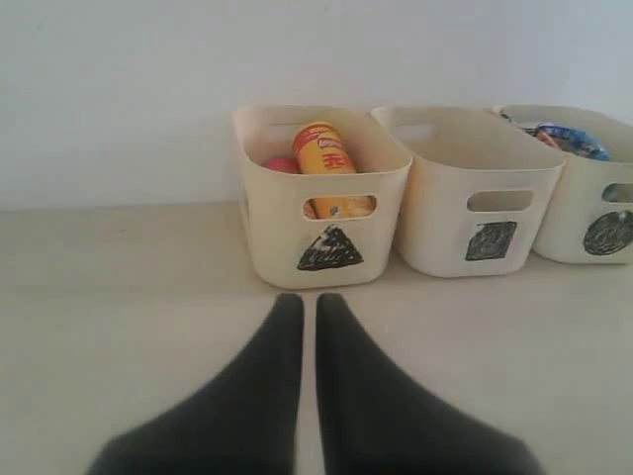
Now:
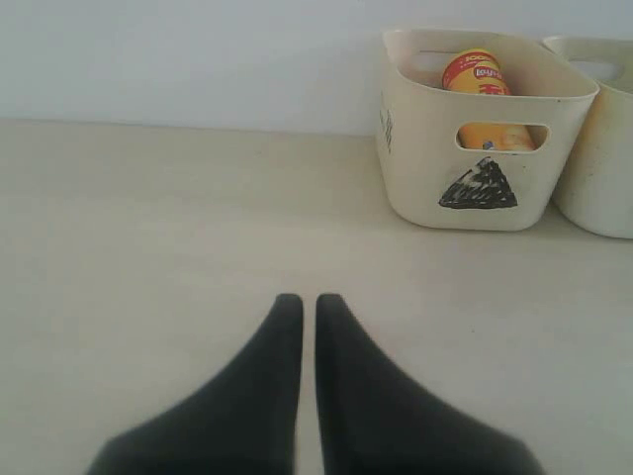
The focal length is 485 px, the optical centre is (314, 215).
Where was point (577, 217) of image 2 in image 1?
[414, 263]
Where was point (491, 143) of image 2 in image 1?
[336, 209]
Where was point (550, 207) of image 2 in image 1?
[393, 256]
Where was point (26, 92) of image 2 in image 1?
out of view
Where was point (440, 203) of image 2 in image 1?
[299, 267]
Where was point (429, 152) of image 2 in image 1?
[282, 225]
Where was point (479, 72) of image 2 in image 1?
[321, 143]
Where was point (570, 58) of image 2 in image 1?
[396, 124]
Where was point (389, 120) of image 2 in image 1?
[245, 194]
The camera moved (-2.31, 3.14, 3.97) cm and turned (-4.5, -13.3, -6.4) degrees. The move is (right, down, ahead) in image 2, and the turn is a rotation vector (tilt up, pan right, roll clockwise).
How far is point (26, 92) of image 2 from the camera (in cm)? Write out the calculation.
Same point in image 1: out of view, so can't triangulate
Depth by eye ~ 65.7 cm
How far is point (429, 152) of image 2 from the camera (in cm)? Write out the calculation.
Same point in image 1: (282, 225)
Lens distortion: small
Without the rotation = (282, 225) rotated by (4.5, 13.3, 6.4) degrees = (396, 189)
Shift in y = 189 - 152 = 37 px
Pixels from centre = 189 - 215 = -26 px
Depth = (focal length * move down - pixels from centre * move ahead) / shift = (485 * 3.14 - (-26) * 3.97) / 37 = (1522.9 - (-103.22)) / 37 = 1626.12 / 37 = 43.9 cm
